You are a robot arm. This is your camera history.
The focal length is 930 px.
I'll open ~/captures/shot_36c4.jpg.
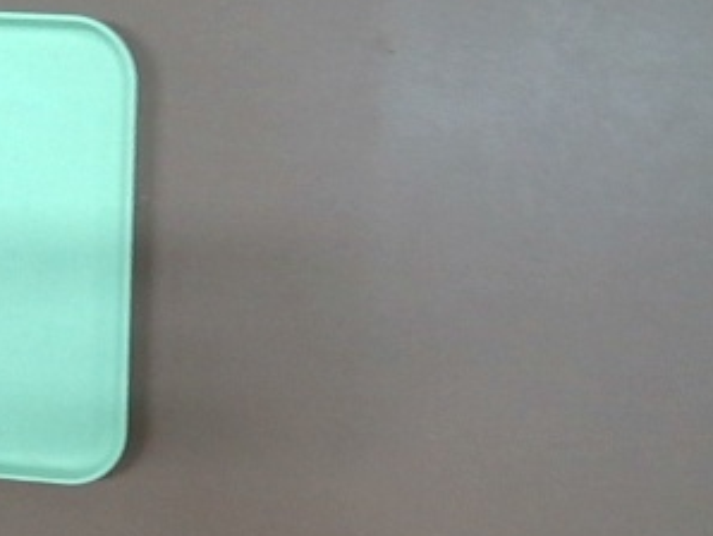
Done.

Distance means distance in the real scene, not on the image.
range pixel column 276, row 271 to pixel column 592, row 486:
22.0 centimetres
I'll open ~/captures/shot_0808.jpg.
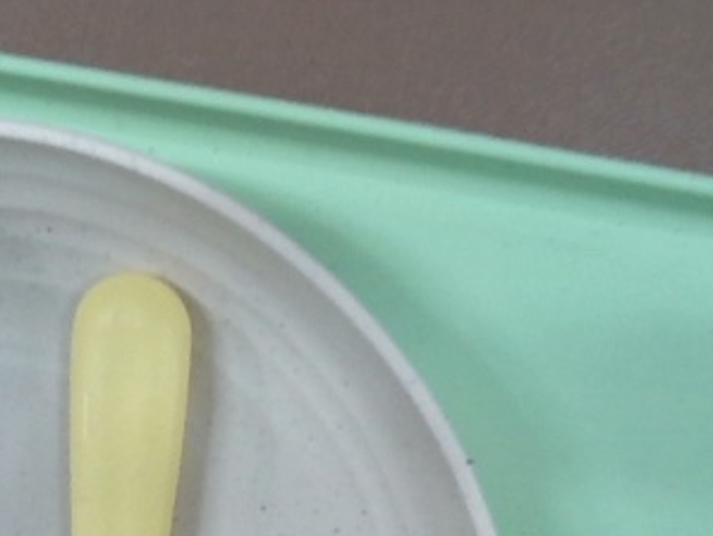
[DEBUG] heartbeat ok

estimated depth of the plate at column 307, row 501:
17.3 centimetres
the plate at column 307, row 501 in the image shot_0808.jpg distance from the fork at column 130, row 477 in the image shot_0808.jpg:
3.4 centimetres
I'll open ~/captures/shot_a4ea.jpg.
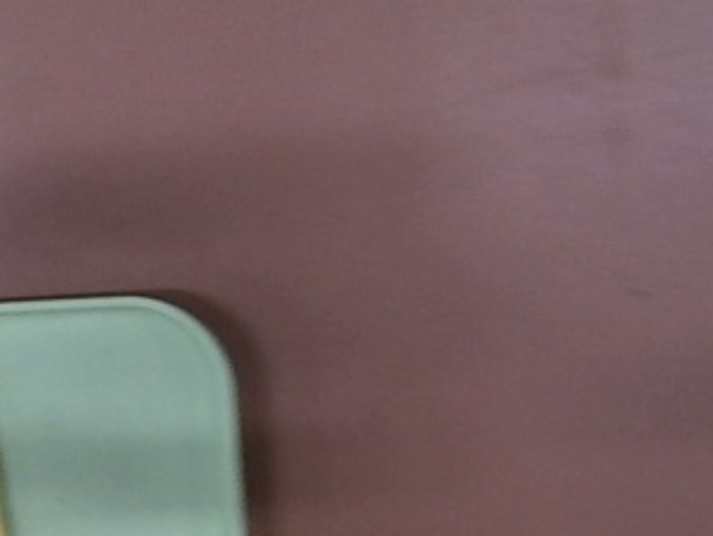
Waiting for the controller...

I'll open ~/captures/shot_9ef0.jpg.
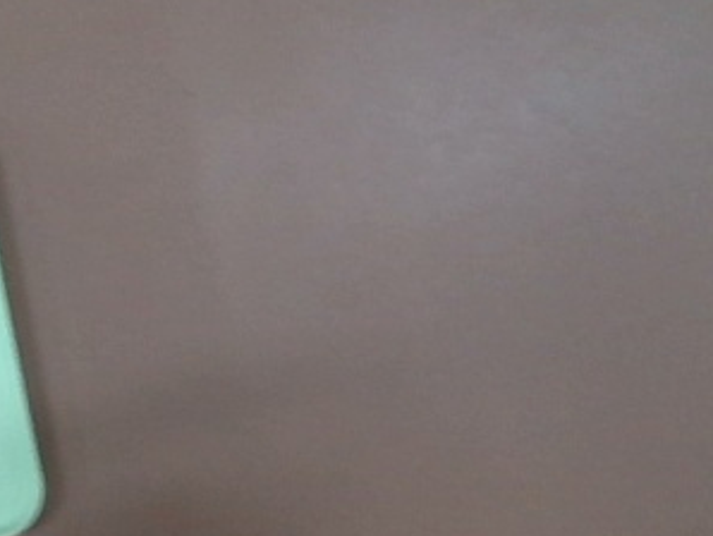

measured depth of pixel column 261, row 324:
57.5 centimetres
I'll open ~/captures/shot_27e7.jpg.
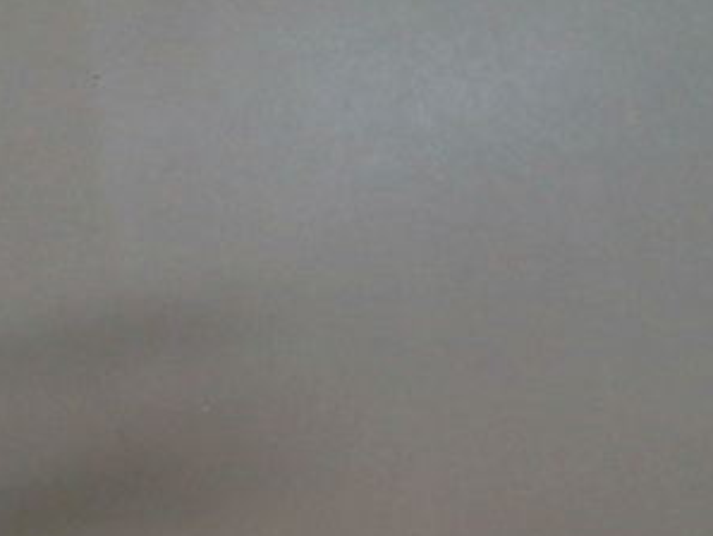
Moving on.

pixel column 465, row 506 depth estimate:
60.7 centimetres
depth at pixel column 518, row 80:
58.7 centimetres
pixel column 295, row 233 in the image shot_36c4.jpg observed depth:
52.2 centimetres
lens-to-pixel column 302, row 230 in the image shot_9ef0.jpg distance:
57.4 centimetres
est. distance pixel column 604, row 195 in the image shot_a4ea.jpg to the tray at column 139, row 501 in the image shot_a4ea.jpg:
19.2 centimetres
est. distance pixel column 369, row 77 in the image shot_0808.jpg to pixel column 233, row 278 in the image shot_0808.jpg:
4.6 centimetres
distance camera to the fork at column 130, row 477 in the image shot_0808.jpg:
16.3 centimetres
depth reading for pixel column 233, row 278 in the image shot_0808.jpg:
16.7 centimetres
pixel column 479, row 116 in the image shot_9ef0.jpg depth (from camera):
57.5 centimetres
